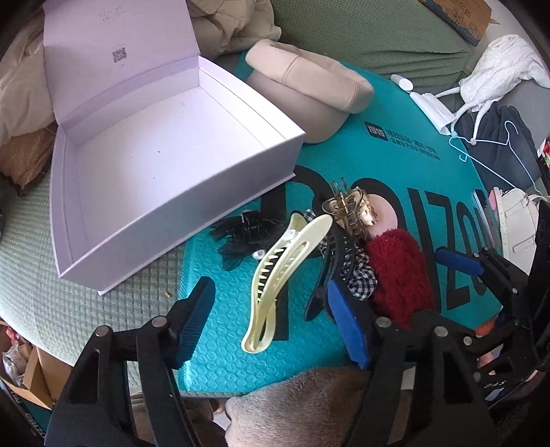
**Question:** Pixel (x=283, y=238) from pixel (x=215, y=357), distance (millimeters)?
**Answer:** 108 mm

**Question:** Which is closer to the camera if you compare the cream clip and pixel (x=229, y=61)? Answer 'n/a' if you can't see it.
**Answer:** The cream clip

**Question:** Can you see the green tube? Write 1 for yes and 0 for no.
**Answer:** 0

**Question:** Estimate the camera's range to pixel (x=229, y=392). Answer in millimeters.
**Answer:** 131 mm

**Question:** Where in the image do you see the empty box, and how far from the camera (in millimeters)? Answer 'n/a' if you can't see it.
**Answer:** (x=165, y=151), 208 mm

